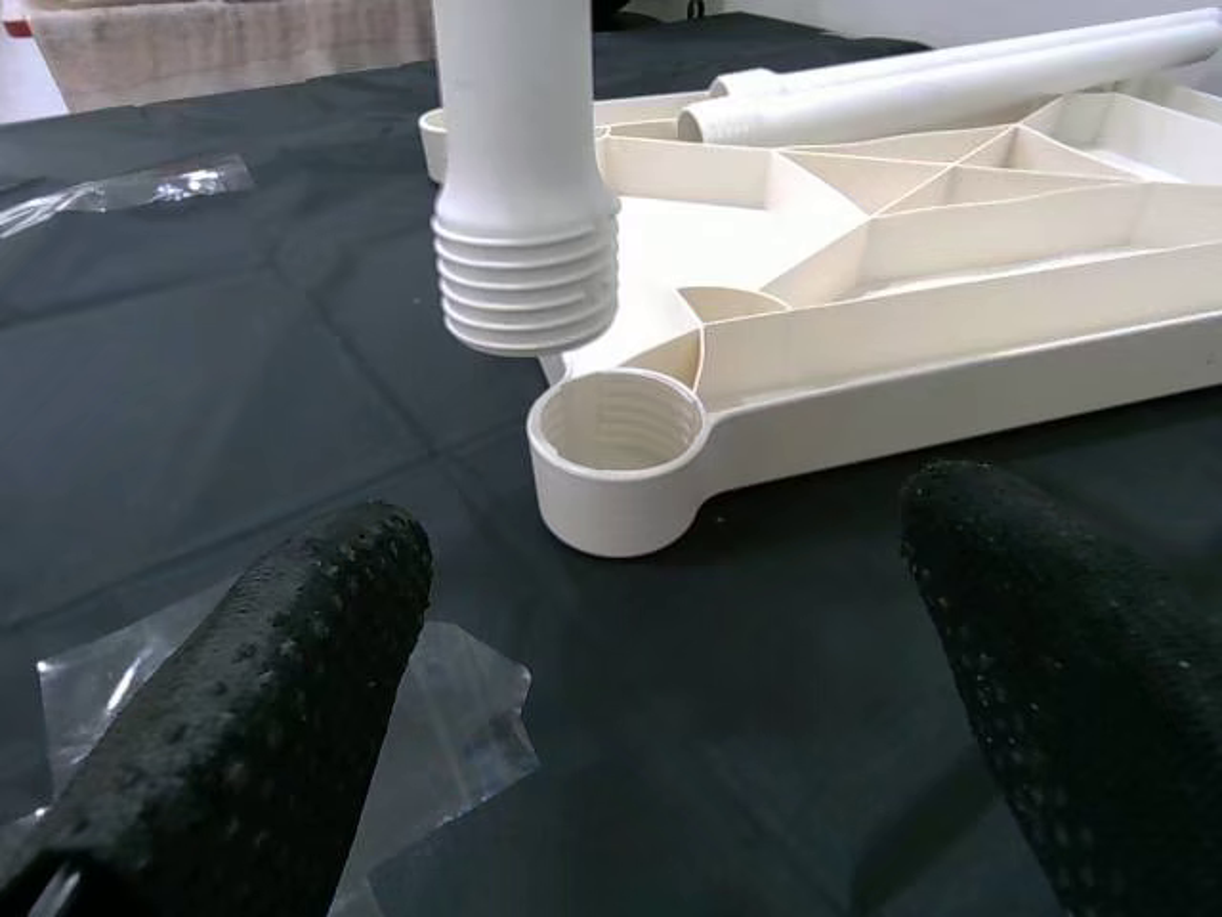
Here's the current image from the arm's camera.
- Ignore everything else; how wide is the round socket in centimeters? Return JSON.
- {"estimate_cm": 5.1}
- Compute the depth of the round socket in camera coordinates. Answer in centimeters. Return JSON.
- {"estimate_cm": 25.9}
